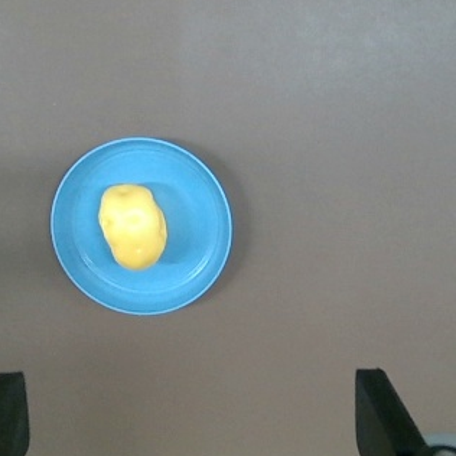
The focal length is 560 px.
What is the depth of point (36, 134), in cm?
61.4
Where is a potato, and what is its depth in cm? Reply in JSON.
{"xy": [133, 225], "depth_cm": 56.5}
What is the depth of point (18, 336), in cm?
65.4
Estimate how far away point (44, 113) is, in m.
0.610
